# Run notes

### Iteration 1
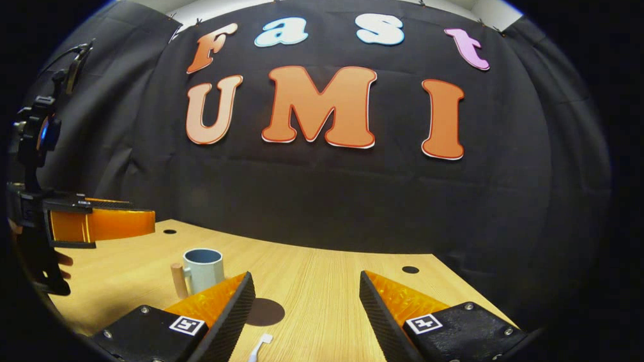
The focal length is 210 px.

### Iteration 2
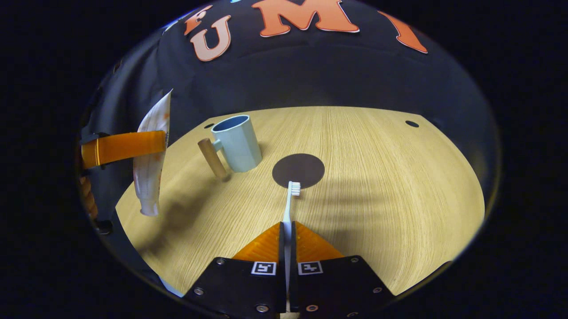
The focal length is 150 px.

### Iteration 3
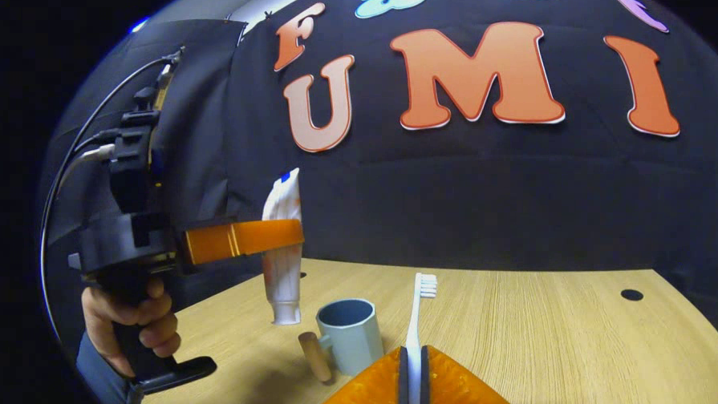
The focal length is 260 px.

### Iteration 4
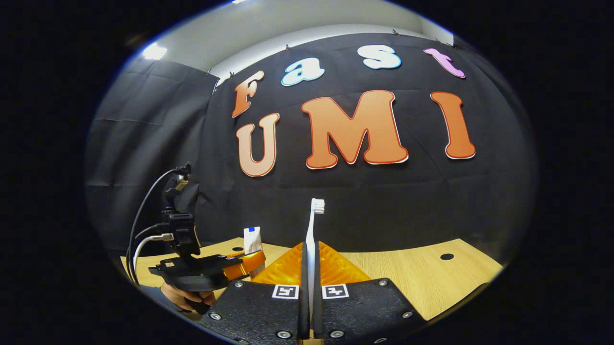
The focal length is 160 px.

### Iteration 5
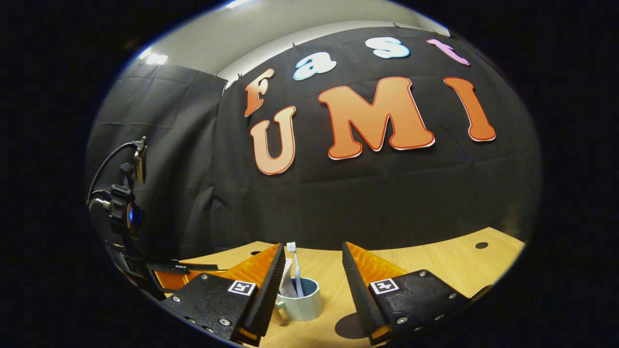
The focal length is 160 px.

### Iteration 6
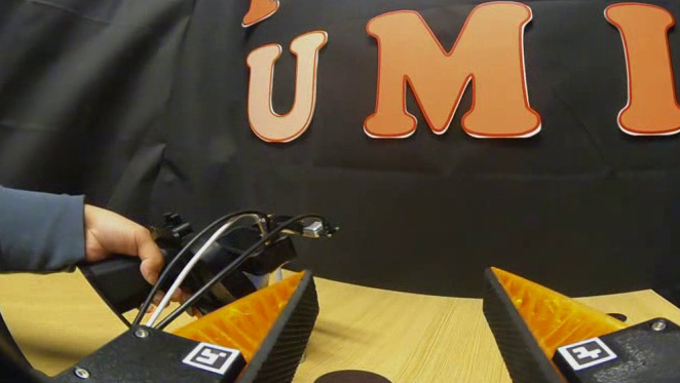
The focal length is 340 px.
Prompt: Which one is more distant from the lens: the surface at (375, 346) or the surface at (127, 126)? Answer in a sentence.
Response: The surface at (127, 126) is deeper.

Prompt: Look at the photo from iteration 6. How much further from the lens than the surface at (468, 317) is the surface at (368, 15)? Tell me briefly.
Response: Estimated 11.7 cm.

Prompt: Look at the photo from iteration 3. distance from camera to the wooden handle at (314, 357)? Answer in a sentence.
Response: The depth is 21.9 cm.

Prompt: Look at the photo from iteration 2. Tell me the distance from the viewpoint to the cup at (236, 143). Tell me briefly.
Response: 21.5 cm from the camera.

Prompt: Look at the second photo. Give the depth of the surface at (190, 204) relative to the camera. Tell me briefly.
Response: Around 20.8 cm.

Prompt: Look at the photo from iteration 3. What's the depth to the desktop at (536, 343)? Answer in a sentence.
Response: It's 23.1 cm away.

